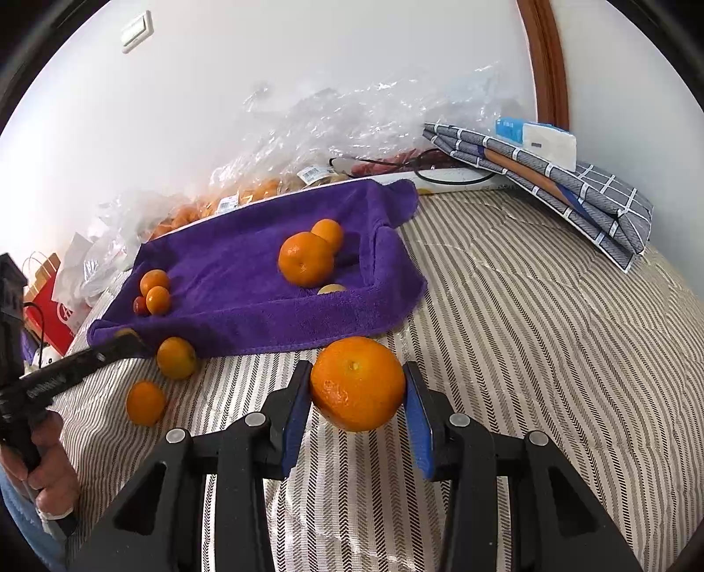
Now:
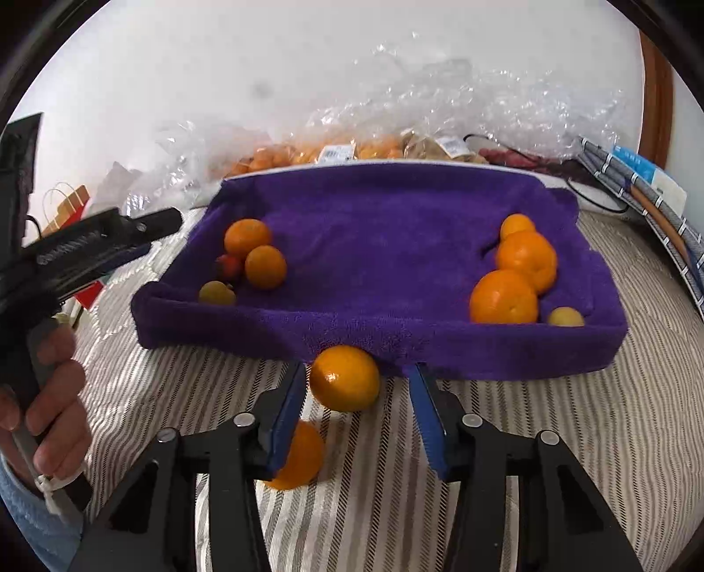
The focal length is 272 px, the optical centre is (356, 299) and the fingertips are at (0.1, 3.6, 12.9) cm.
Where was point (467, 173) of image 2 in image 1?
[310, 194]
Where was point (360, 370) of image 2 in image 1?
[180, 349]
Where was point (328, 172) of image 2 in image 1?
[212, 222]
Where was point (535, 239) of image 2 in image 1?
[309, 237]
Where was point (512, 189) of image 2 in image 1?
[347, 196]
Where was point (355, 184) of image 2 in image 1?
[233, 227]
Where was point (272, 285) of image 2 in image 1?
[164, 311]
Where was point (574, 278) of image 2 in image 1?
[366, 258]
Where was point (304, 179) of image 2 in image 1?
[199, 230]
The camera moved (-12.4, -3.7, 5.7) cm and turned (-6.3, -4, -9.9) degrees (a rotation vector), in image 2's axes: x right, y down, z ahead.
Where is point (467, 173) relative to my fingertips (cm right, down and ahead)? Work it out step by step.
Match in image 1: (310, 194)
Lens distortion: too large to triangulate
Estimated depth ≈ 24.2 cm
Right of the camera ≈ 11.4 cm
Down from the camera ≈ -13.0 cm
From the fingertips = (right, down, depth) - fingertips = (11.4, -13.0, 24.2) - (0.1, 3.6, 12.9) = (11.3, -16.6, 11.3) cm
Between the fingers? no
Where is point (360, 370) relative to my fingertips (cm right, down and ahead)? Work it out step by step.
Match in image 1: (180, 349)
Lens distortion: too large to triangulate
Estimated depth ≈ 12.0 cm
Right of the camera = (x - centre x) * depth / focal length = (360 - 356) * 12.0 / 272 = 0.2 cm
Down from the camera = (y - centre y) * depth / focal length = (370 - 299) * 12.0 / 272 = 3.1 cm
From the fingertips = (right, down, depth) - fingertips = (0.2, 3.1, 12.0) - (0.1, 3.6, 12.9) = (0.1, -0.5, -0.9) cm
Between the fingers? yes
